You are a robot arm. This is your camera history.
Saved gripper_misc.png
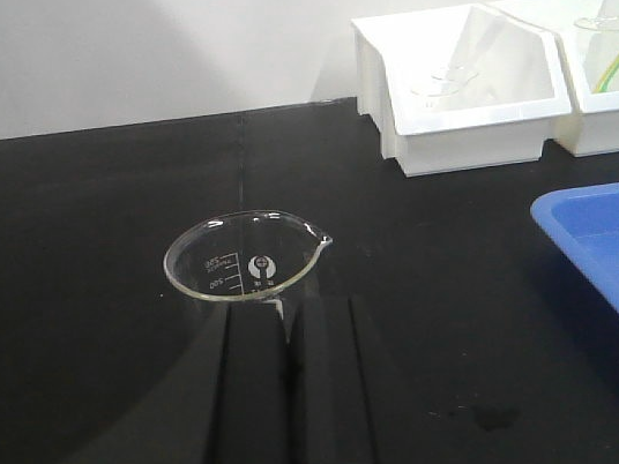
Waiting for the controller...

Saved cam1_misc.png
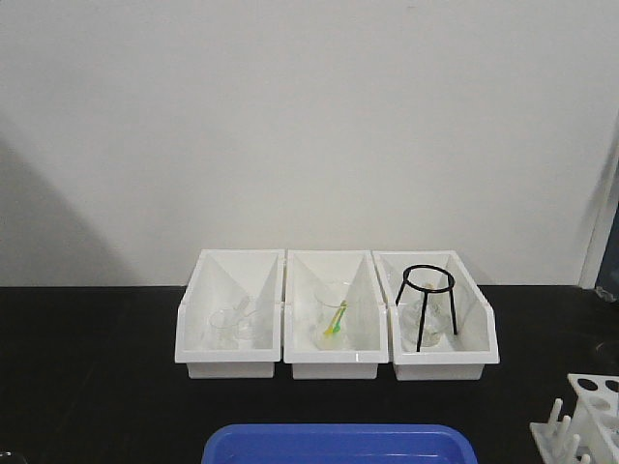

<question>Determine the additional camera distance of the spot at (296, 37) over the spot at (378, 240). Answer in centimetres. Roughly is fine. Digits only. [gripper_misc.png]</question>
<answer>26</answer>
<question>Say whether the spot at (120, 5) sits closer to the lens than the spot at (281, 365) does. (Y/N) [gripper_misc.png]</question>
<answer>N</answer>
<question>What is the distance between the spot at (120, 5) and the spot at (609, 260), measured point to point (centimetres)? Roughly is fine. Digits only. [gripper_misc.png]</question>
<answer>60</answer>
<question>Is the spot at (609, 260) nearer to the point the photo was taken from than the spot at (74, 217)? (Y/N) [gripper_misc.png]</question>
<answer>Y</answer>
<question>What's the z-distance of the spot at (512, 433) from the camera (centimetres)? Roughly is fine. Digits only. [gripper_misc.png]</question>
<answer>30</answer>
